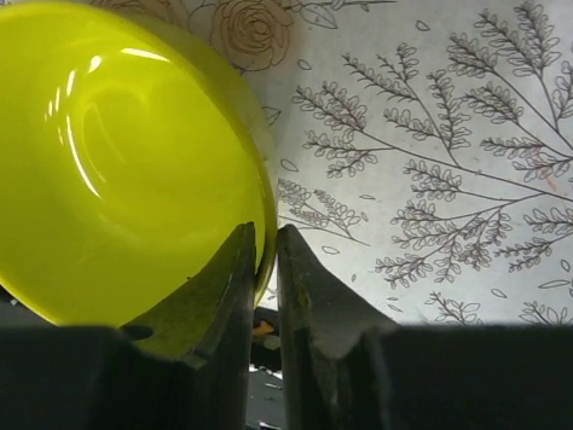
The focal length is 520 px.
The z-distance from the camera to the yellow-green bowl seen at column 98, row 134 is 19 cm.
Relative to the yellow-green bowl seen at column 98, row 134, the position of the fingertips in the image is lower.
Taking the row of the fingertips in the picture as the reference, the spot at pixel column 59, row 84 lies above it.
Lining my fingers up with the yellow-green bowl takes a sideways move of 6 cm left.
